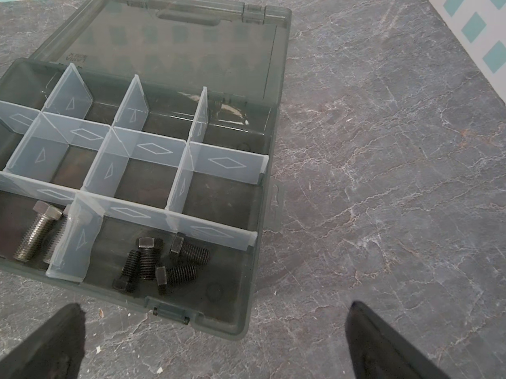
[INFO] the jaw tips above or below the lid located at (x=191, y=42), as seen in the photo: Below.
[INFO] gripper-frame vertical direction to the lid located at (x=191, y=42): Up.
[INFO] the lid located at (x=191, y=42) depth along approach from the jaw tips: 35.5cm.
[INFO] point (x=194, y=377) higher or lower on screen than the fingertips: Lower.
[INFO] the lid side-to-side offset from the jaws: Left: 3.0cm.
